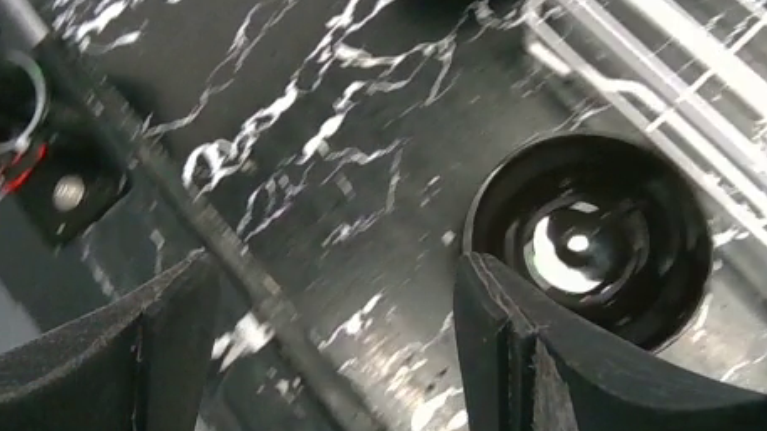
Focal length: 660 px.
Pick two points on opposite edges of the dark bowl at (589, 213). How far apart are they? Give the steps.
True size ~ 10.6 cm
Opposite edges: (500, 166), (705, 283)
Apparent size = sqrt((705 - 500)**2 + (283 - 166)**2) = 236 px
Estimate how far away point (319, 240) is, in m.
0.391
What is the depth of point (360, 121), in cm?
39.5
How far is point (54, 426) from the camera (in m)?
0.071
